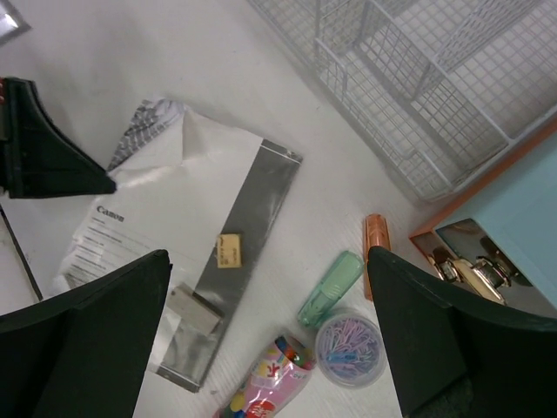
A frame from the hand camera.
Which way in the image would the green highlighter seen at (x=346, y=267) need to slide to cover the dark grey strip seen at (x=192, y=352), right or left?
left
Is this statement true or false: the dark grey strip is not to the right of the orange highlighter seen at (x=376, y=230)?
true
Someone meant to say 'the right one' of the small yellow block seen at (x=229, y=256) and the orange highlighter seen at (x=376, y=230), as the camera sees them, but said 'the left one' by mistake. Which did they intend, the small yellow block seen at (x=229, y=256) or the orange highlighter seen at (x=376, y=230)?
the orange highlighter
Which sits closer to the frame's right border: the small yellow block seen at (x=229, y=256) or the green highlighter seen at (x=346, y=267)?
the green highlighter
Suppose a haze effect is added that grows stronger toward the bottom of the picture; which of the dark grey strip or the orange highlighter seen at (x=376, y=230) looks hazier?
the dark grey strip
